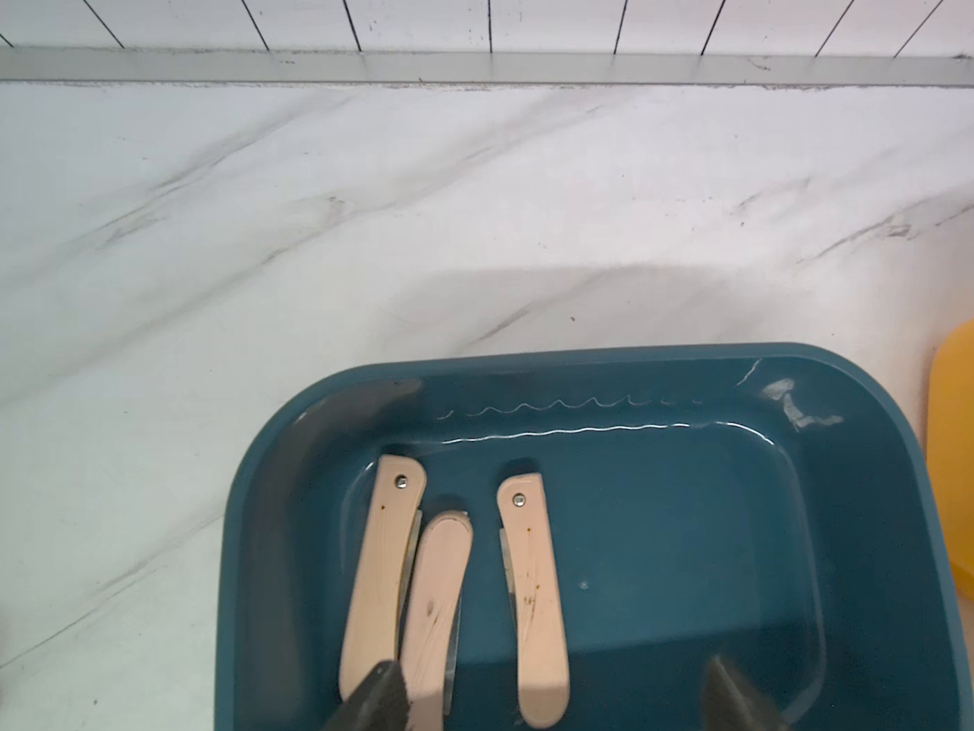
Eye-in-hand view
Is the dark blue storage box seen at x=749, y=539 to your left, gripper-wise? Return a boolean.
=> False
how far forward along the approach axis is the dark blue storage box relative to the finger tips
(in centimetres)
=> 11.0 cm.
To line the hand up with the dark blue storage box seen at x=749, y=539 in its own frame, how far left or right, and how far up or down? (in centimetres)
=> Right by 9.7 cm; down by 6.1 cm.
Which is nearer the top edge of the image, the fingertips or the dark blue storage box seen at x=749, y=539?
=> The dark blue storage box seen at x=749, y=539.
